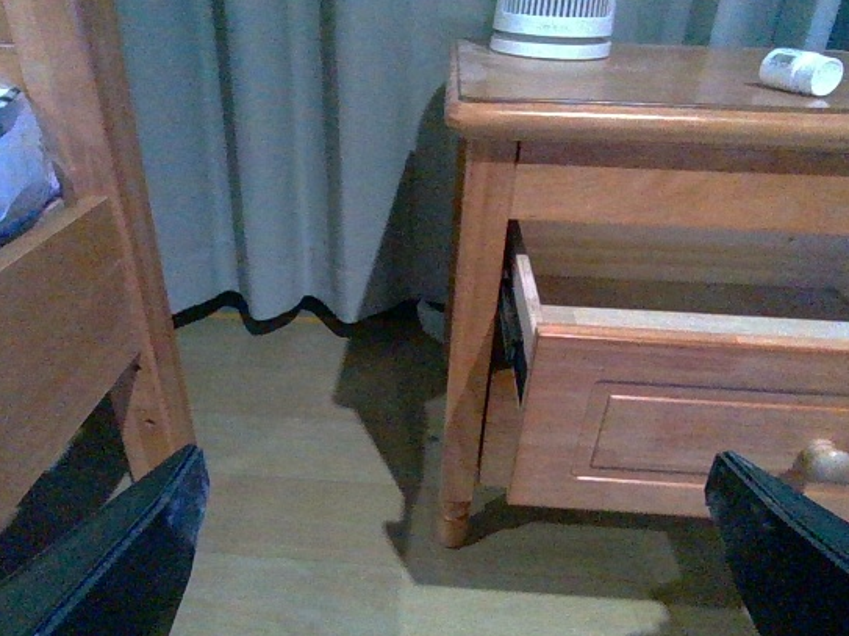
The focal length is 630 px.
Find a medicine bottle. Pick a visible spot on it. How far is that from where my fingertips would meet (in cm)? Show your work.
Where the fingertips would meet: pixel (452, 473), depth ≈ 10.2 cm
Medicine bottle: pixel (802, 71), depth ≈ 45.7 cm
Forward = object depth - fingertip depth = 45.7 - 10.2 = 35.5 cm
Right of the fingertips ≈ 29.1 cm
Down from the fingertips ≈ -22.2 cm
Total distance = √(forward² + right² + down²) = √(35.5² + 29.1² + (-22.2)²) = 51.0 cm
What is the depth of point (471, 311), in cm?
51.9
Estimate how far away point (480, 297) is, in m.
0.510
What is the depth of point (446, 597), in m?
0.641
